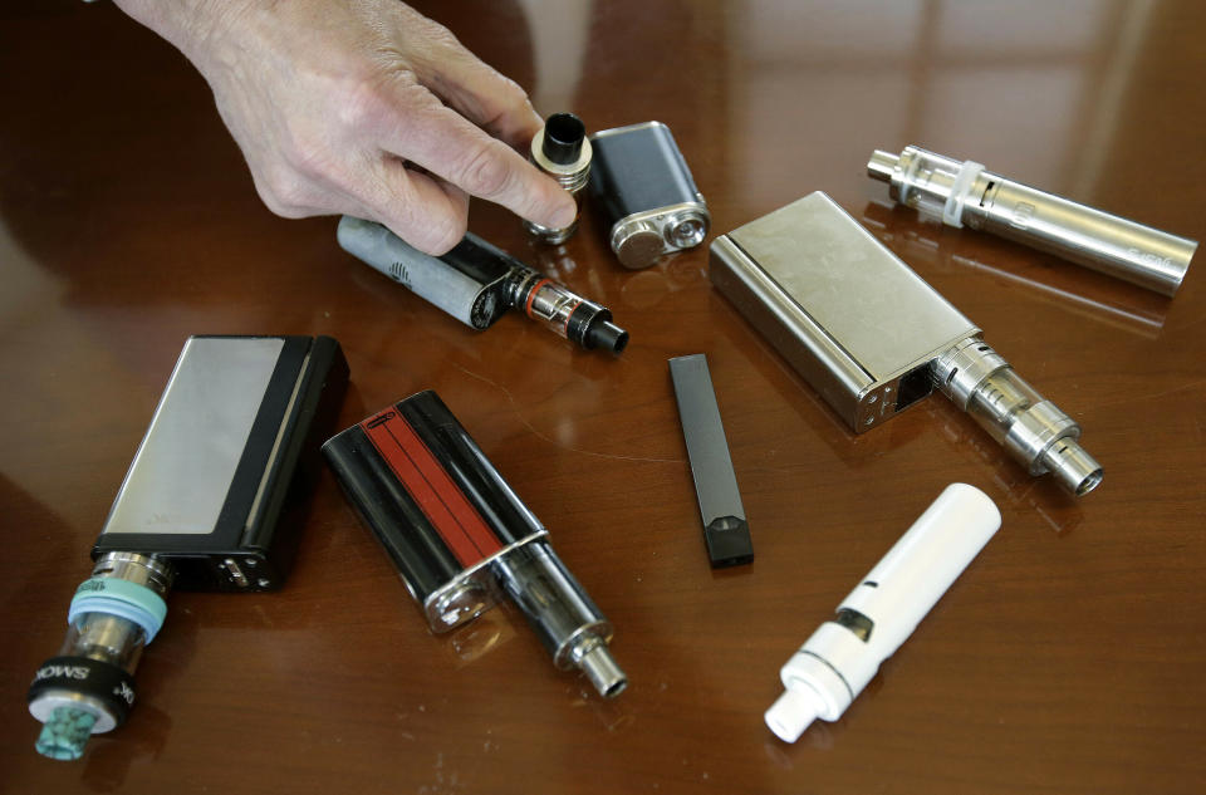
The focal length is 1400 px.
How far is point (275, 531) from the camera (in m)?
0.446
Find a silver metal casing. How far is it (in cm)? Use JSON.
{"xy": [838, 307], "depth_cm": 48.6}
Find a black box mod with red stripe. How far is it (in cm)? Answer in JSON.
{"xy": [464, 531], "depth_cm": 43.9}
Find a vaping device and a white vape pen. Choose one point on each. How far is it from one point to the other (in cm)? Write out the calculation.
Vaping device: pixel (194, 514), depth ≈ 44.8 cm
White vape pen: pixel (882, 609), depth ≈ 42.5 cm
Gap in the image plane ≈ 21.8 cm
Depth gap = 44.8 − 42.5 = 2.3 cm
Straight-line distance = √(gap in the image plane² + depth gap²) = √(21.8² + 2.3²) = 21.9 cm
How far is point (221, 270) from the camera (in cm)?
55.5
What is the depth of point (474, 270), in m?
0.517
